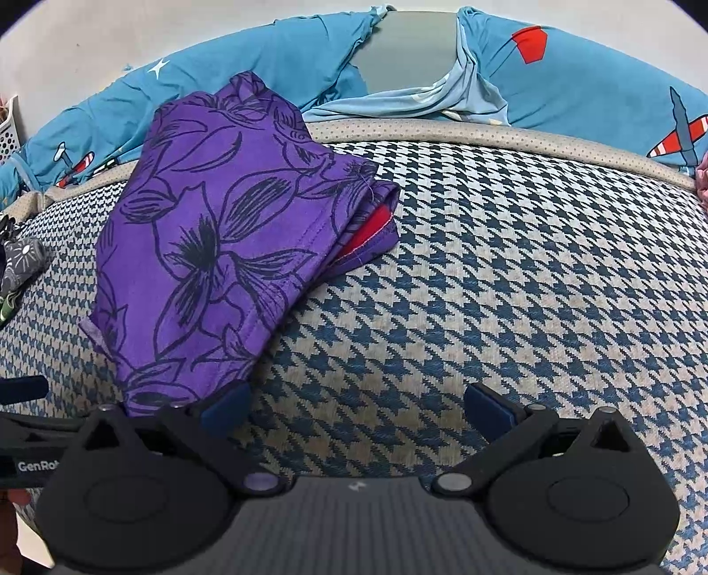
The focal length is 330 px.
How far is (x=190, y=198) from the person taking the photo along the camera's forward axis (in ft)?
0.57

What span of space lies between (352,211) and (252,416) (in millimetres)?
143

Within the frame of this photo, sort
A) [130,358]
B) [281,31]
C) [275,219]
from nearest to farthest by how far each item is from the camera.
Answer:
[130,358]
[275,219]
[281,31]

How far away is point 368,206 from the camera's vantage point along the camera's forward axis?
0.23m

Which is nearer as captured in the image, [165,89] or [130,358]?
[130,358]

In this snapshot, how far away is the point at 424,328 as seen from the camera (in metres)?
0.21

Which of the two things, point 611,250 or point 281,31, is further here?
point 281,31

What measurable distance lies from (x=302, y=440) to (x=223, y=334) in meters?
0.08

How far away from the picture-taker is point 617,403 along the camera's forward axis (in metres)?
0.16

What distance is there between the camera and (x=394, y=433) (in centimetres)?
17.7

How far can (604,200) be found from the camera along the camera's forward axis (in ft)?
0.89

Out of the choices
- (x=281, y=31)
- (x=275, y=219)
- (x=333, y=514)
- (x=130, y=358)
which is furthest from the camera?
(x=281, y=31)

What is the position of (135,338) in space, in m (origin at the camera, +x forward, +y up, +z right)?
(0.150, -0.017, -0.120)

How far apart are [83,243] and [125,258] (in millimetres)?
320

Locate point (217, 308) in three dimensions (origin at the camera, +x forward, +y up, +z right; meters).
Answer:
(0.178, 0.000, -0.079)

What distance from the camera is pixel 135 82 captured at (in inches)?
14.08

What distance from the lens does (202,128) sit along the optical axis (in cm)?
19.2

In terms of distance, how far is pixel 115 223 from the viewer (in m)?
0.17

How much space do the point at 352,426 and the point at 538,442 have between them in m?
0.13

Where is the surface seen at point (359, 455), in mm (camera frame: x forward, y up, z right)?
(171, -82, 2)

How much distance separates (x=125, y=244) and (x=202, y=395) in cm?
10.2

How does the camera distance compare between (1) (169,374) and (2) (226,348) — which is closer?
(1) (169,374)

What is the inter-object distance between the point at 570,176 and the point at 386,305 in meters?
0.28
